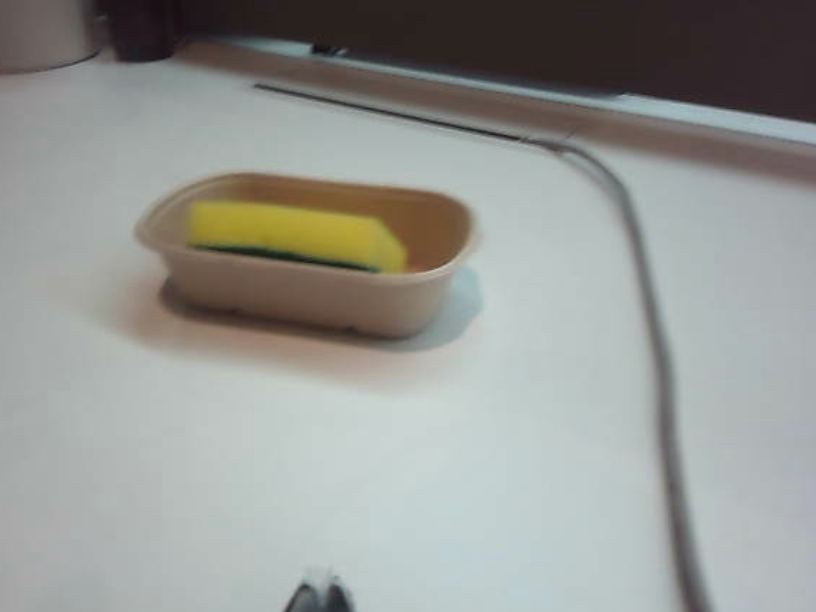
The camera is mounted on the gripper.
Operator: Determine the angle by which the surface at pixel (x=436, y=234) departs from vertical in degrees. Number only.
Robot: 20
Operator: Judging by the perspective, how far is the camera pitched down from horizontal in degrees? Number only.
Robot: 33
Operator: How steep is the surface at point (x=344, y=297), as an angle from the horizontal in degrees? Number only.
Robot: 77
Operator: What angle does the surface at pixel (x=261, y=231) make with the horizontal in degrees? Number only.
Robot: 23
